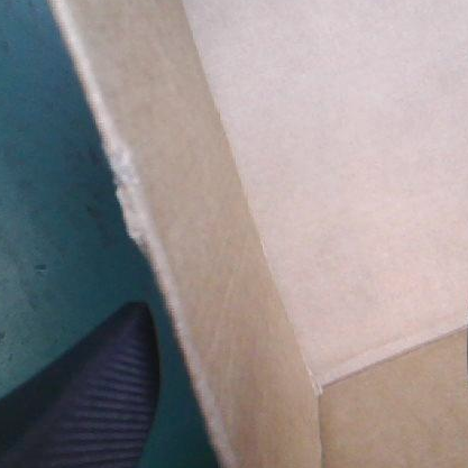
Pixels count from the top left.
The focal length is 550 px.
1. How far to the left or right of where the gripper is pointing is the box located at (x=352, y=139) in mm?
right by 17 mm
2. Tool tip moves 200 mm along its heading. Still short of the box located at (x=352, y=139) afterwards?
no
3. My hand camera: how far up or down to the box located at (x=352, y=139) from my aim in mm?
up by 16 mm
